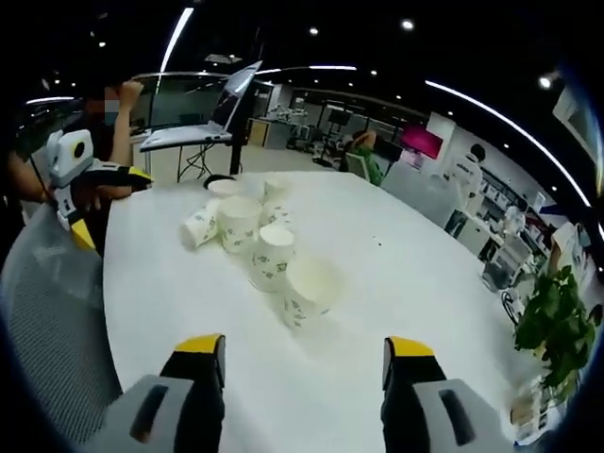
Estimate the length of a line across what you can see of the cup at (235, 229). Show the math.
Actual size: about 10.2 cm
Opposite edges: (231, 253), (242, 196)
Size in pixels = sqrt((242 - 231)^2 + (253 - 196)^2) = 58 px
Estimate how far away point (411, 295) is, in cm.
37.3
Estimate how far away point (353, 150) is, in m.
1.822
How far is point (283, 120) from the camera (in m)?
4.609
